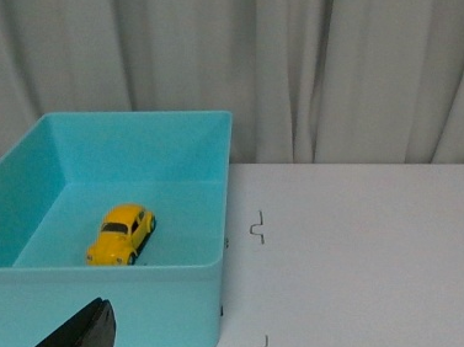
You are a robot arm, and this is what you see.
- In order to align with the yellow beetle toy seen at column 121, row 233, should the arm translate left or right?
- left
- The yellow beetle toy seen at column 121, row 233: how far in front of the fingers, along the direction the hand points? A rough figure will do.
- approx. 32 centimeters
